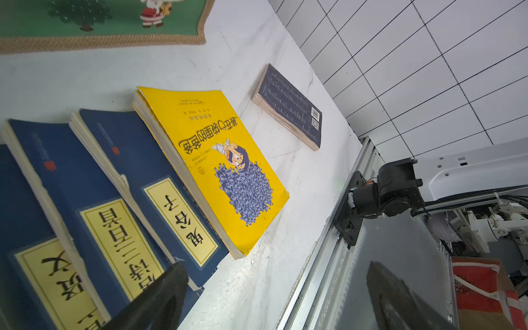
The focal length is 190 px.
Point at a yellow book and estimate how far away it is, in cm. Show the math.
Pixel: (213, 154)
Edges: (172, 91), (264, 231)
Size in pixels = sqrt((264 - 172)^2 + (231 - 91)^2) = 168 px
True size: about 20.4 cm
Depth = focal length * true size / size in pixels = 190 * 20.4 / 168 = 23.1 cm
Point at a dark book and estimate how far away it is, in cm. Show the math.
Pixel: (279, 99)
Edges: (259, 81), (320, 132)
Size in pixels = sqrt((320 - 259)^2 + (132 - 81)^2) = 80 px
True size: about 18.5 cm
Depth = focal length * true size / size in pixels = 190 * 18.5 / 80 = 43.9 cm
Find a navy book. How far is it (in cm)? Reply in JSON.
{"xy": [162, 198], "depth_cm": 18.5}
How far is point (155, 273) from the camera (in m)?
0.163
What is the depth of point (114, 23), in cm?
22.9
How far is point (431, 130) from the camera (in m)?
0.551
